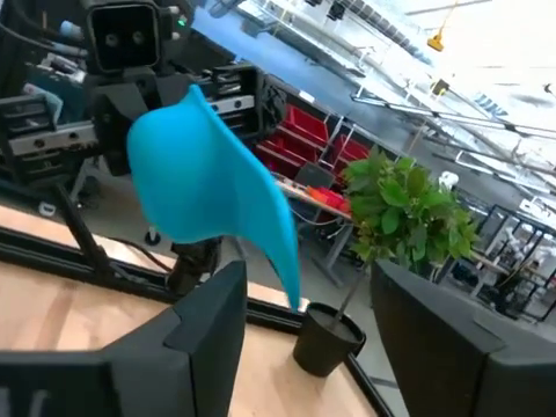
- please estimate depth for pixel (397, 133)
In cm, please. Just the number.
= 506.8
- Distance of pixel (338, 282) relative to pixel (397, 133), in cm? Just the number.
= 238.2
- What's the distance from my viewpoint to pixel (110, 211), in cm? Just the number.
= 279.5
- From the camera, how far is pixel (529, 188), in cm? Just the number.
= 483.3
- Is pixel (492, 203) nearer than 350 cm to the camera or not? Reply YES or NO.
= NO
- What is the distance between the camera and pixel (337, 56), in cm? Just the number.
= 467.5
